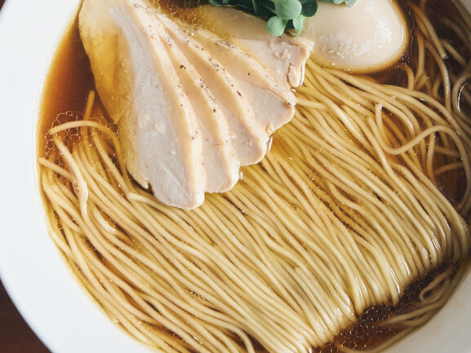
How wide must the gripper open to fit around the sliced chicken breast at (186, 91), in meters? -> 0.075
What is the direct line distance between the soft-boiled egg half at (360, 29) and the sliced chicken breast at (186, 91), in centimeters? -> 7.0
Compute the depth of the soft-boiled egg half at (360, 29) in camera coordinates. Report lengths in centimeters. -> 34.9
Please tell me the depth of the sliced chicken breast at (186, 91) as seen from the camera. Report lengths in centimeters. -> 35.2
